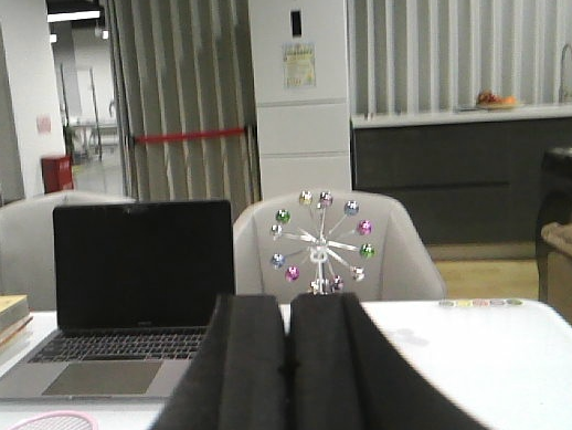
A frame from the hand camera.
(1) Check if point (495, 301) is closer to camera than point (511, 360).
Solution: no
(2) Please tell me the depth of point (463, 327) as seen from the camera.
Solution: 85.7 cm
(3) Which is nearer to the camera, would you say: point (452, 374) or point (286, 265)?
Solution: point (452, 374)
